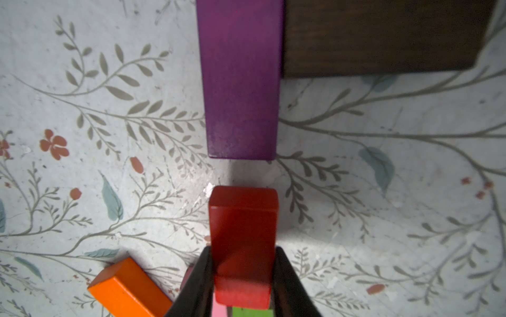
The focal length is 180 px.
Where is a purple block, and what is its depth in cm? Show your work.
Location: (241, 82)
Endpoints: (202, 80), (280, 80)
Apparent size = 280 − 202 = 78 px
Real size ≈ 2.8 cm
Distance = focal length × real size / apparent size = 180 × 2.8 / 78 = 6.5 cm
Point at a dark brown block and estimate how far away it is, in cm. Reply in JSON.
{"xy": [383, 35], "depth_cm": 5.5}
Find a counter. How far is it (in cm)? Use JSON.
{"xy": [82, 191], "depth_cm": 10.7}
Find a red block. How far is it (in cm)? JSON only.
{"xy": [244, 227], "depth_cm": 7.4}
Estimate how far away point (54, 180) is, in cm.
10.6
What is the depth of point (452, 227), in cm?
9.0
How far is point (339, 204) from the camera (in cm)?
9.2
